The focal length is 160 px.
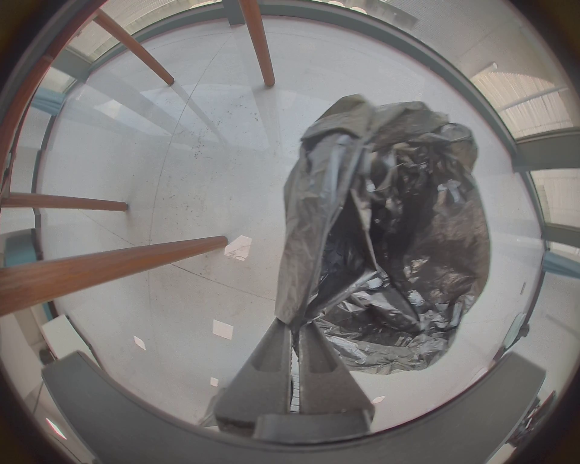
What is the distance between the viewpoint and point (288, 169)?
35.2 centimetres
